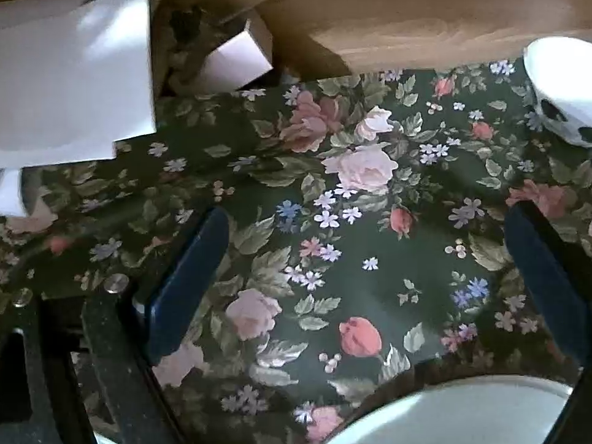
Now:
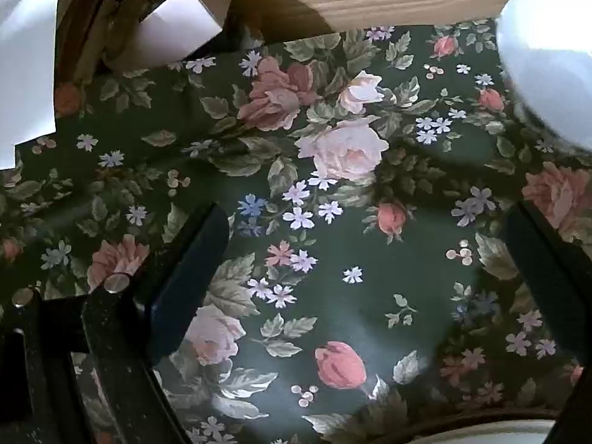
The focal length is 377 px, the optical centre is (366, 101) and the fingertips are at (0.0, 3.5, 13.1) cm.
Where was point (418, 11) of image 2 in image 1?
[422, 58]
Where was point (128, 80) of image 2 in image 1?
[199, 101]
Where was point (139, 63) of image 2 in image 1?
[205, 89]
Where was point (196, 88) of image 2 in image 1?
[249, 112]
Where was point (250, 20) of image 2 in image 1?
[289, 62]
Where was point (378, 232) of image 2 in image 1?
[390, 231]
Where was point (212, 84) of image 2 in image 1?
[262, 110]
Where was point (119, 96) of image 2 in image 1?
[191, 113]
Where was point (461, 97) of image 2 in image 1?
[457, 128]
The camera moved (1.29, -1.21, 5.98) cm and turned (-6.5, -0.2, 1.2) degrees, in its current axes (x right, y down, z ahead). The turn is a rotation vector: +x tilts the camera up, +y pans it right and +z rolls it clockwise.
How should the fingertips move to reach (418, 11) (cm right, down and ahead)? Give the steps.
Same point in image 1: (422, 58)
Lens distortion: small
Corrected for the turn = (422, 58) rotated by (6.5, 0.2, -1.2) degrees = (423, 13)
Shift in x = 423 − 418 = 5 px, too small to triangulate
Depth by eye ≈ 30.3 cm
Right of the camera ≈ 4.3 cm
Down from the camera ≈ -7.4 cm
Offset = (right, down, depth) − fingertips = (4.3, -7.4, 30.3) − (0.0, 3.5, 13.1) = (4.3, -10.9, 17.2) cm
Would closing now pinch that exact spot? no
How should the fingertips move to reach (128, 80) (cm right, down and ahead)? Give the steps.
Same point in image 1: (199, 101)
Lens distortion: too large to triangulate
Depth by eye ≈ 15.7 cm
Right of the camera ≈ -11.6 cm
Down from the camera ≈ -1.0 cm
Offset = (right, down, depth) − fingertips = (-11.6, -1.0, 15.7) − (0.0, 3.5, 13.1) = (-11.6, -4.5, 2.6) cm
Would closing now pinch that exact spot? no
